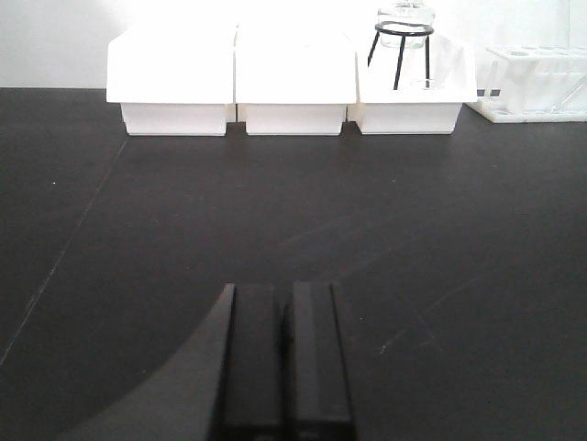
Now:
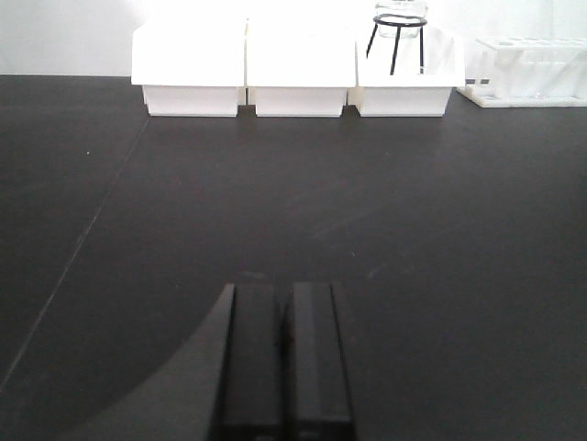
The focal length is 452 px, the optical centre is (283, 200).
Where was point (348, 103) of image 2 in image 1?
[347, 119]
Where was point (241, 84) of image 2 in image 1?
[230, 100]
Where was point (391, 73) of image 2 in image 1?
[394, 88]
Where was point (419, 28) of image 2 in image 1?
[425, 37]
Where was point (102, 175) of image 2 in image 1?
[67, 212]
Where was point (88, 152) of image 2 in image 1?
[54, 182]
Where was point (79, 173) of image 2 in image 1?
[41, 208]
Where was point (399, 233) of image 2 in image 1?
[413, 285]
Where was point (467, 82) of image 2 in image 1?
[477, 94]
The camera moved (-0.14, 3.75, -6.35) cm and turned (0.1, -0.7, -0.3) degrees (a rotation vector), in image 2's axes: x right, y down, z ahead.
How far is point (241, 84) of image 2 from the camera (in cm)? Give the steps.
In image 1: (230, 100)
Lens distortion: small
With the camera's turn undone = (230, 100) rotated by (-0.1, 0.7, 0.3) degrees = (236, 101)
Disparity in y = 101 - 84 = 17 px
Pixels from centre = 101 - 200 = -99 px
Depth = (focal length × move down - pixels from centre × move ahead) / disparity = (452 × 3.75 - (-99) × (-6.35)) / 17 = (1695 - 628.65) / 17 = 1066.35 / 17 = 62.7 cm
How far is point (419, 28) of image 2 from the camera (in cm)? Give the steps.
In image 1: (425, 37)
Lens distortion: small
With the camera's turn undone = (425, 37) rotated by (-0.1, 0.7, 0.3) degrees = (432, 38)
Disparity in x = 432 - 419 = 13 px
Pixels from centre = 432 - 283 = 149 px
Depth = (focal length × move right - pixels from centre × move ahead) / disparity = (452 × (-0.14) - 149 × (-6.35)) / 13 = (-63.28 - (-946.15)) / 13 = 882.87 / 13 = 67.9 cm
